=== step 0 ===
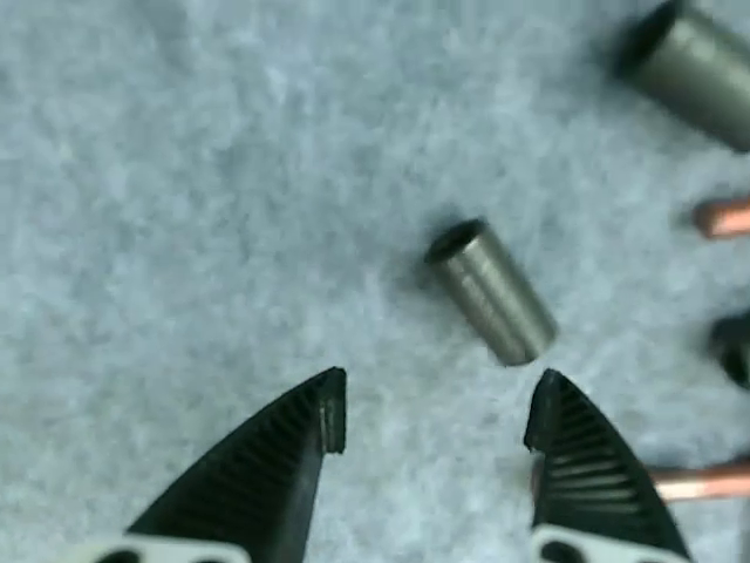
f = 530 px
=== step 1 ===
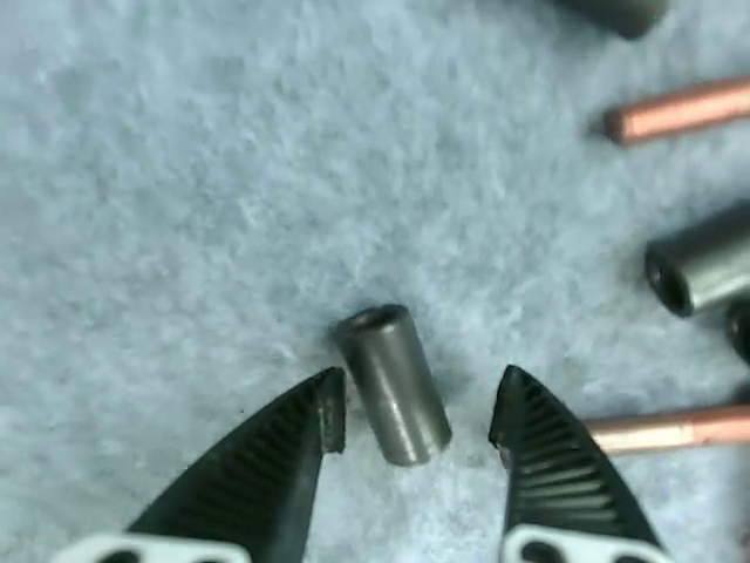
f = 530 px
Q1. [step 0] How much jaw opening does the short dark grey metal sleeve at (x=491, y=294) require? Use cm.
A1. 1.7

